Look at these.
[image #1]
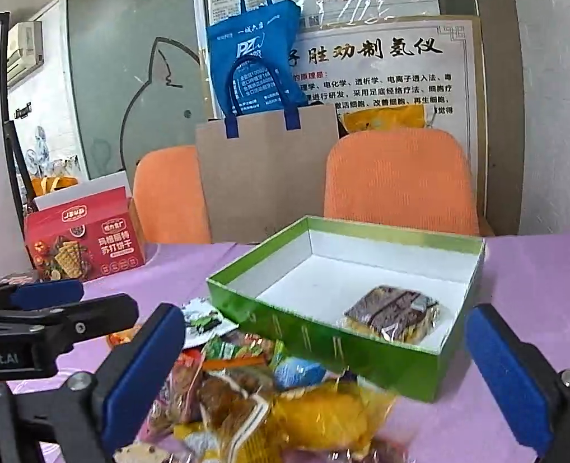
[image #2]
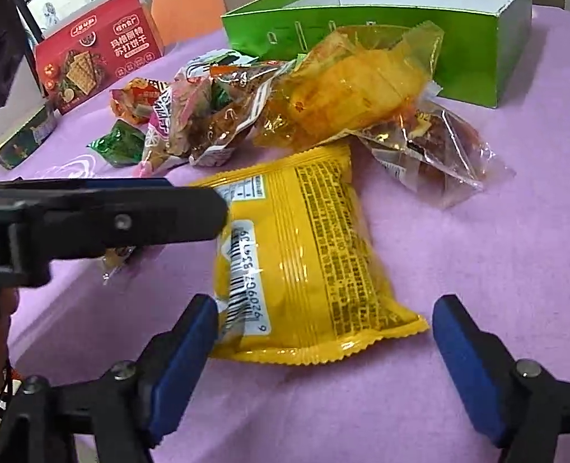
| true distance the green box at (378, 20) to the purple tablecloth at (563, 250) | 19.0 cm. |
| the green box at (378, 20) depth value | 20.2 cm. |
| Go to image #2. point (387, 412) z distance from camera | 10.5 cm. |
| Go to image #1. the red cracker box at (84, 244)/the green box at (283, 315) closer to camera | The green box. |
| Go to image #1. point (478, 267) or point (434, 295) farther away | Point (434, 295). |
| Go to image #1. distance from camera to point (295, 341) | 33.5 cm. |
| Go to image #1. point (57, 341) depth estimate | 11.2 cm. |
